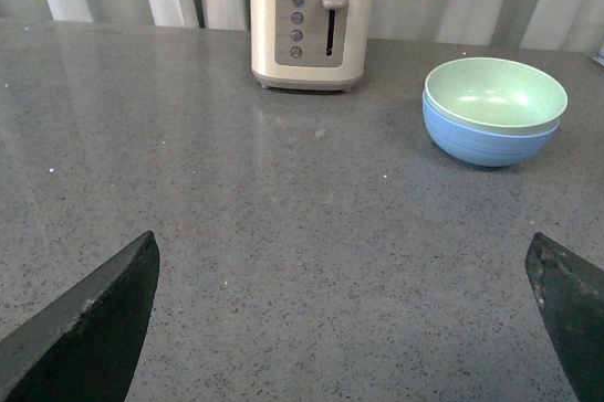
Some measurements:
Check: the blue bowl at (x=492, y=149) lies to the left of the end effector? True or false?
false
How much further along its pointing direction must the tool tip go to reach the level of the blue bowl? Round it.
28 centimeters
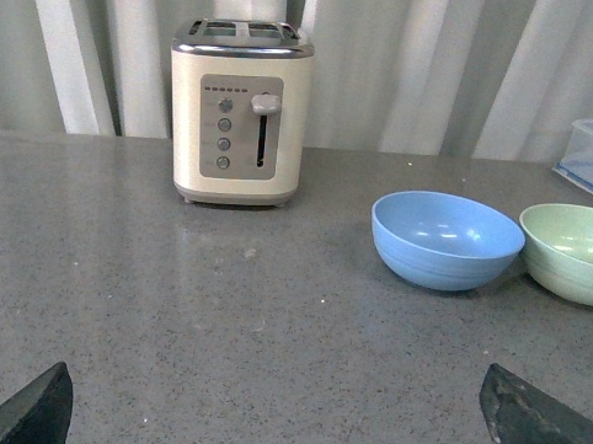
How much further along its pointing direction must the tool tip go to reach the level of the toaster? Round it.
44 centimeters
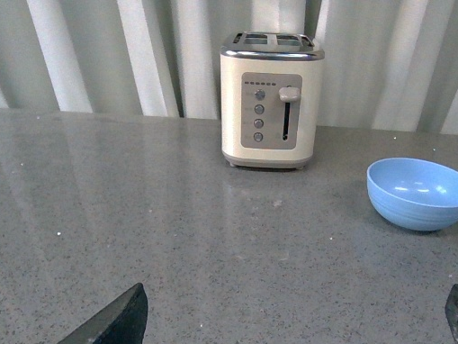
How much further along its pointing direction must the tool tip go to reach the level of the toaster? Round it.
44 centimeters
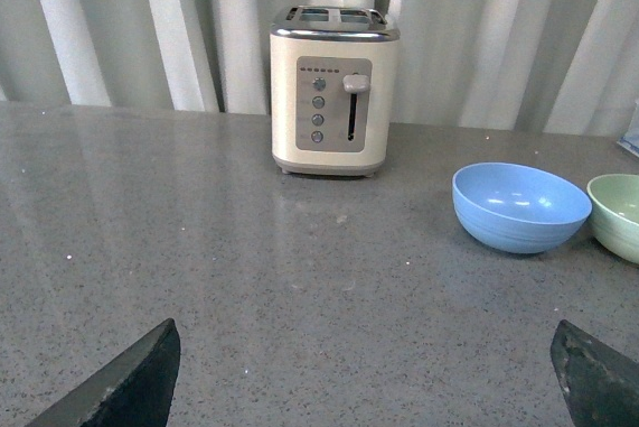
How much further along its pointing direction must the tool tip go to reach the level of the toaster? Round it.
44 centimeters
